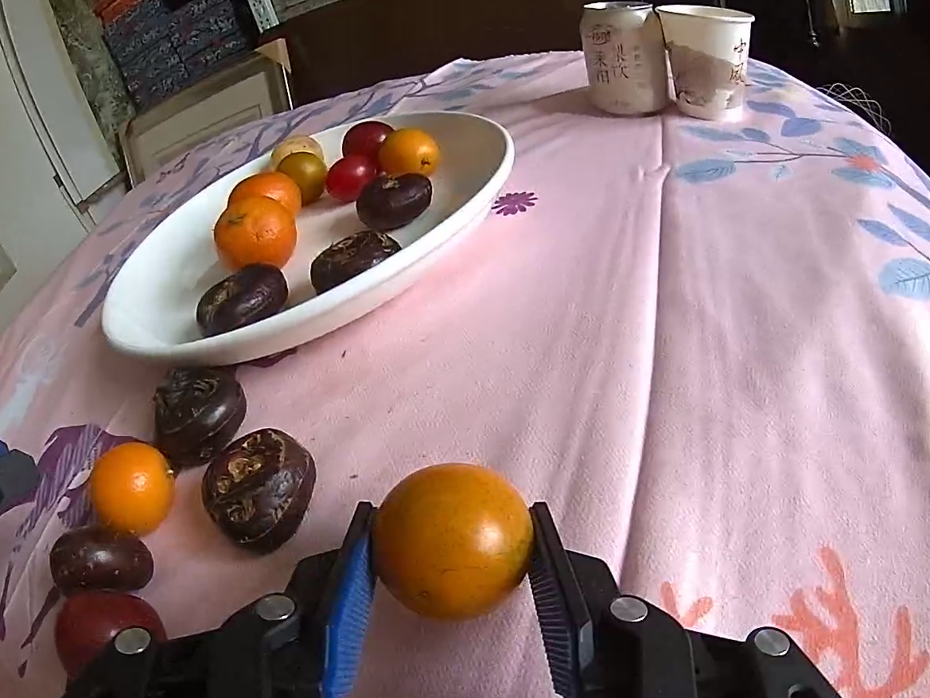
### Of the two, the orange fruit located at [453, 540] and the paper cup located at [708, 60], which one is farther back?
the paper cup

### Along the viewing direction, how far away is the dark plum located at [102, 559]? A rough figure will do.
125 mm

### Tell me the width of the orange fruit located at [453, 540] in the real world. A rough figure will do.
35 mm

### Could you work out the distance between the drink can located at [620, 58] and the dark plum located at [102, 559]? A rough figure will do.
413 mm

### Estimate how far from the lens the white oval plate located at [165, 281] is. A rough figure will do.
277 mm

